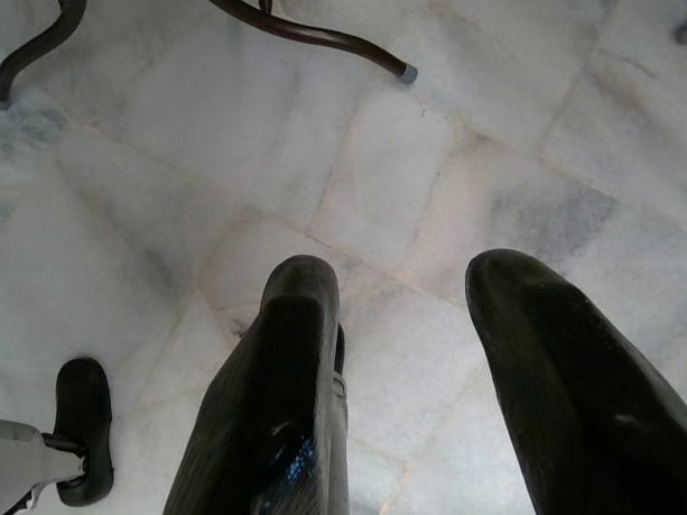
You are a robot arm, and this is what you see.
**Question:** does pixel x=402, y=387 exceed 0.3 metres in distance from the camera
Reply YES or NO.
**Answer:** YES.

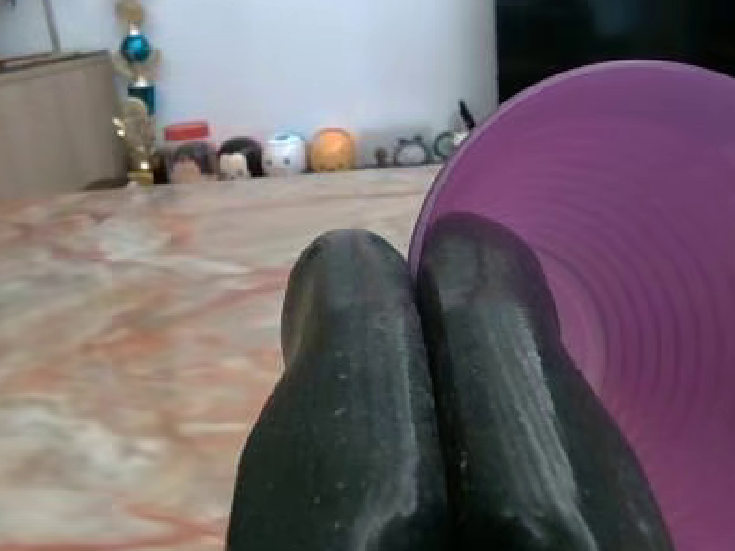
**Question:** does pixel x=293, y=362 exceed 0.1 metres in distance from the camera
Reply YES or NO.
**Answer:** NO.

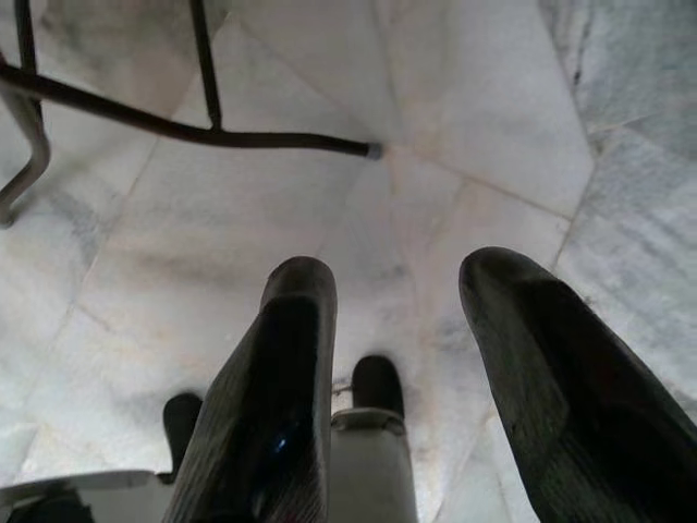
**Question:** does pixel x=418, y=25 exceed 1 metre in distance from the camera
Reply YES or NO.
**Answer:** NO.

